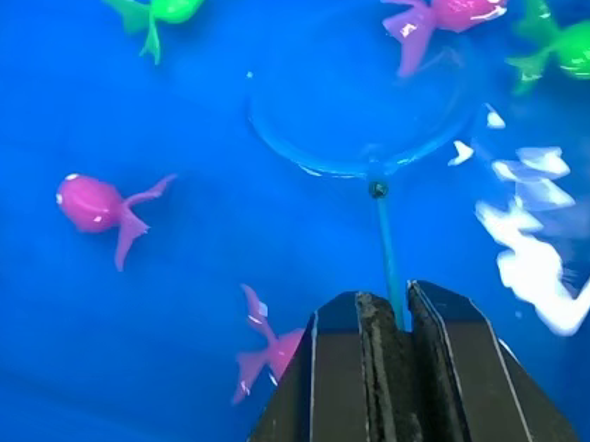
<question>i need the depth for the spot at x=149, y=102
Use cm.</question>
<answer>It's about 19.0 cm away.</answer>
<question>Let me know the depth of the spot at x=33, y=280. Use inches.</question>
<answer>Close to 7.2 in.</answer>
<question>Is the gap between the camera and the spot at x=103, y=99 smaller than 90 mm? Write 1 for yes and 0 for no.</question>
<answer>0</answer>
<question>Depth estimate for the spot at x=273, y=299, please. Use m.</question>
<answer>About 0.158 m.</answer>
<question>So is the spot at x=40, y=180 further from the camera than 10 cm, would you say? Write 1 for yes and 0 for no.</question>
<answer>1</answer>
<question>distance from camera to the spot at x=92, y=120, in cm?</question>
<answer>Depth: 19.6 cm.</answer>
